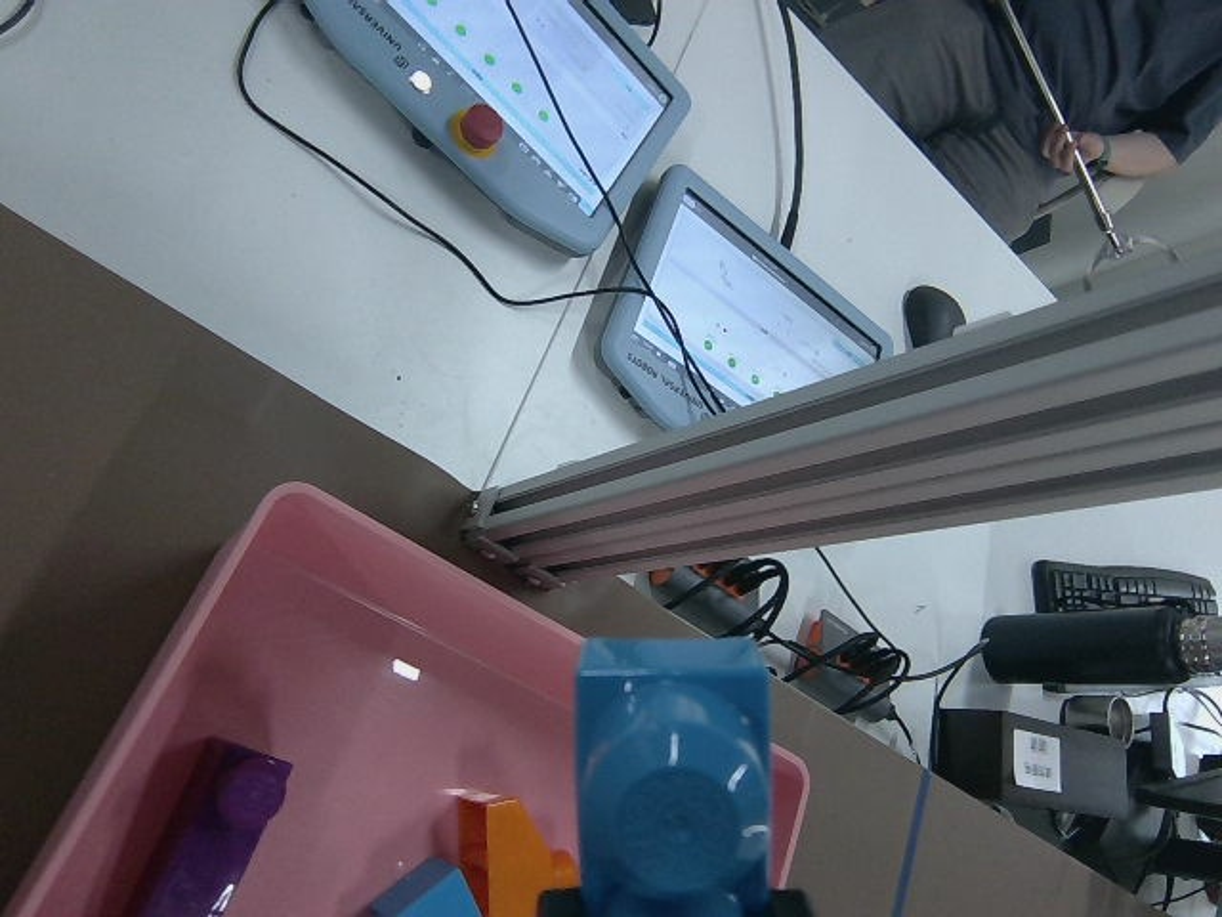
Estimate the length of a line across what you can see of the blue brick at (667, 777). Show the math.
Real size ~ 3.2 cm
Edge pixels: (577, 777), (770, 777)
Apparent size = 770 - 577 = 193 px
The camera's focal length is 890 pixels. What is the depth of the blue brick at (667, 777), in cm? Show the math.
Distance = focal length * real size / apparent size = 890 * 3.2 / 193 = 14.8 cm
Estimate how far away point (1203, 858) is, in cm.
100.1
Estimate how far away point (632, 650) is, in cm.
16.6
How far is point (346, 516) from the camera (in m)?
0.36
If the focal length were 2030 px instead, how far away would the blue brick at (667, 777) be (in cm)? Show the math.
Distance = focal length * real size / apparent size = 2030 * 3.2 / 193 = 33.7 cm
